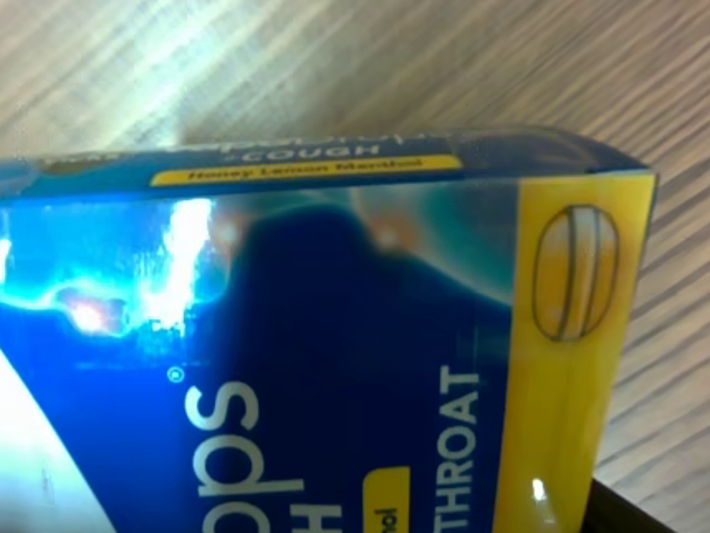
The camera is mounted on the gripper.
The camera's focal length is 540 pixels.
Looking through the camera, the spot at 313,528 is about 2.4 inches away.
Looking at the spot at 457,523 and the spot at 252,12, what sits nearer the lens is the spot at 457,523.
The estimated depth of the spot at 588,401 from the camera is 2.4 inches.
The distance from the camera to the spot at 431,141 is 2.6 inches.
